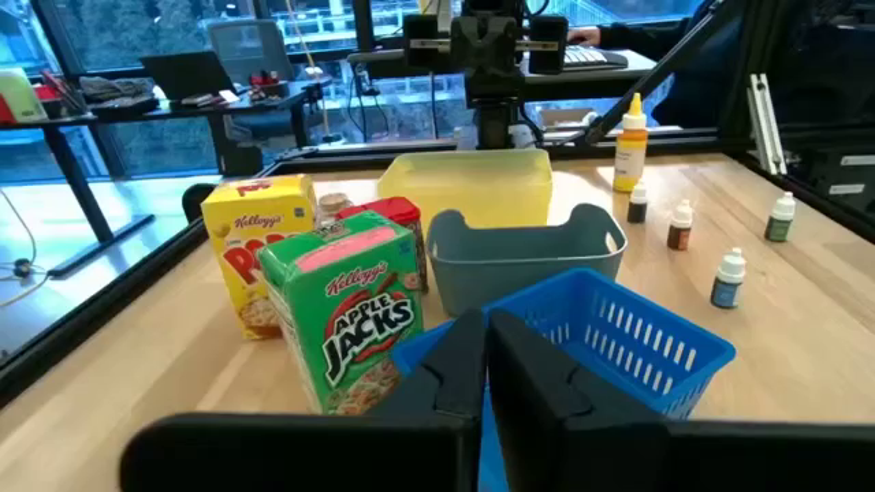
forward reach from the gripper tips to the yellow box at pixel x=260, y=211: 20.5 cm.
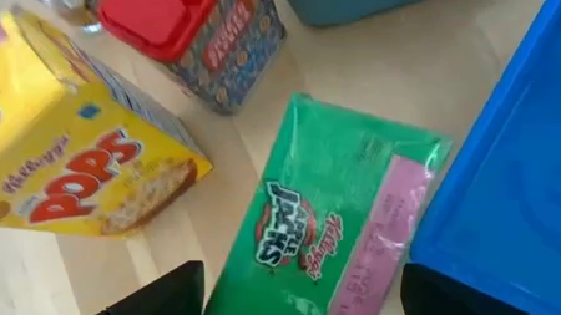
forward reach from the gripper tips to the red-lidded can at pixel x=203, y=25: 9.1 cm.
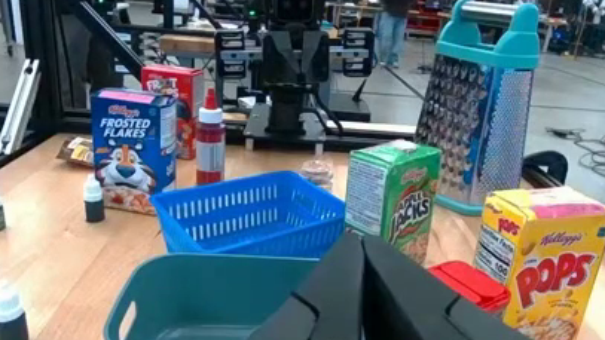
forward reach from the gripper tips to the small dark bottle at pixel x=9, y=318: 16.0 cm.
